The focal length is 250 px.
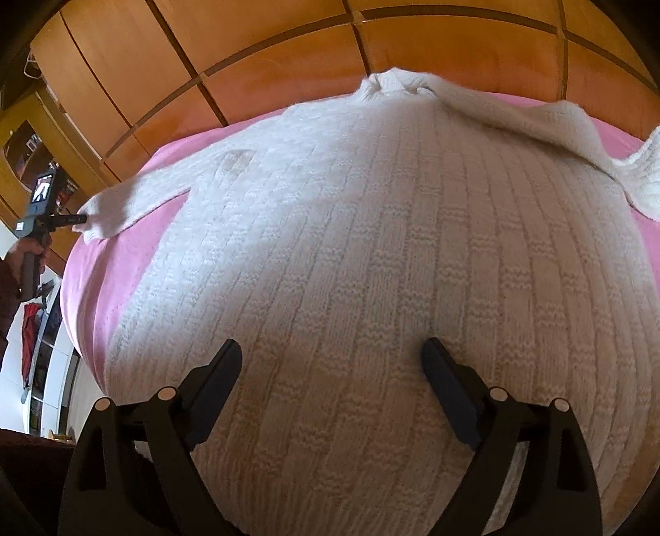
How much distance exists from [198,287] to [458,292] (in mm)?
157

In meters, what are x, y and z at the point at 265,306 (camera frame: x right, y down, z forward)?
(-0.034, 0.016, 0.132)

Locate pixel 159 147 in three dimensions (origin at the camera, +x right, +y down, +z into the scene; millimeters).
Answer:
(-563, -428, 624)

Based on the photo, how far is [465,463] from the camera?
0.225 feet

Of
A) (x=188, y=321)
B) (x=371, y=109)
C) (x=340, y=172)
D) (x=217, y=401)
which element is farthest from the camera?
(x=371, y=109)

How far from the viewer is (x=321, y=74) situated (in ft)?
1.30

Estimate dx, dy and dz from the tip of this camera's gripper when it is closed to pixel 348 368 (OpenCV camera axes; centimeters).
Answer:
(0.8, 0.3, -2.6)

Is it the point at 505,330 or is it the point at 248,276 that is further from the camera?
the point at 248,276

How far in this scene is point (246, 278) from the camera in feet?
0.48

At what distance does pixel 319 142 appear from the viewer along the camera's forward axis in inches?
8.51

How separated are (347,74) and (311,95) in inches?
3.80

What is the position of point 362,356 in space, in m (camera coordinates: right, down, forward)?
(0.015, 0.035, 0.105)

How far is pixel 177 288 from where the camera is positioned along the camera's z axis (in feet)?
0.54

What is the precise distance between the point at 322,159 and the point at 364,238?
99 millimetres

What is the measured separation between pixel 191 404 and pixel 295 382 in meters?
0.05

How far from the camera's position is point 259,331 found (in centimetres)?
12.5

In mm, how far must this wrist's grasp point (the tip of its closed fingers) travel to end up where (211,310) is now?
75

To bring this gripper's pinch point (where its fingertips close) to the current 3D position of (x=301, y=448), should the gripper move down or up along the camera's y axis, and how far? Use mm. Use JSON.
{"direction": "down", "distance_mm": 37}

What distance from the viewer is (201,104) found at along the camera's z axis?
490 mm

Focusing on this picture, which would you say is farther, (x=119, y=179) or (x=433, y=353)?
(x=119, y=179)

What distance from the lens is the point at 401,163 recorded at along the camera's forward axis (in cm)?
16.7

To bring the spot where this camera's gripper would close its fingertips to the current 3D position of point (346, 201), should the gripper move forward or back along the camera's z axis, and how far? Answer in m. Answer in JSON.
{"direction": "forward", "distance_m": 0.030}

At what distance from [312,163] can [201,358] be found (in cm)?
16.8

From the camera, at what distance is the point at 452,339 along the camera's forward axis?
9.9 centimetres

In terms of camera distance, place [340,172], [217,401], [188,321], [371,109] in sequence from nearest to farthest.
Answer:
[217,401]
[188,321]
[340,172]
[371,109]

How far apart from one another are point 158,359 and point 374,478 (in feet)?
0.48
